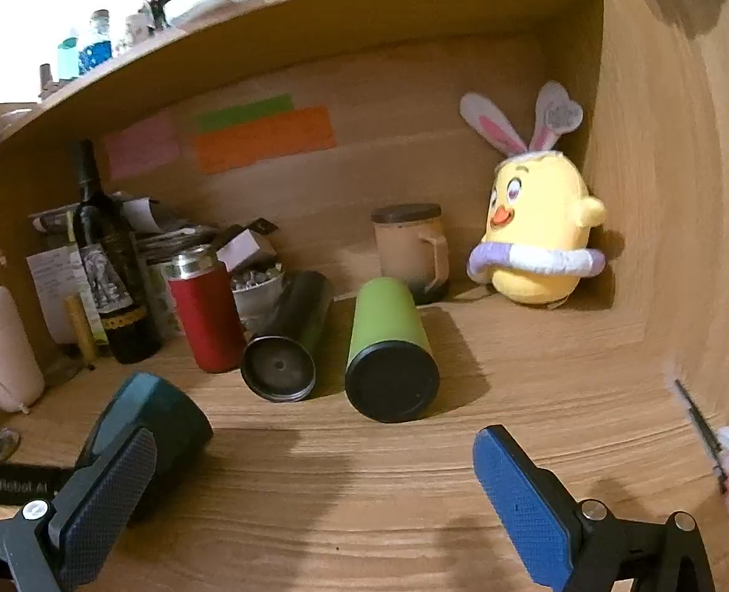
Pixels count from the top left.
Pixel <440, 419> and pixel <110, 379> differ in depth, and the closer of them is pixel <440, 419>.
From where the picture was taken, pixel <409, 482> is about twenty-one centimetres away.
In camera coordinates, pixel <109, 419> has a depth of nineteen centimetres.
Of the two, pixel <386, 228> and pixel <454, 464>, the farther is pixel <386, 228>.
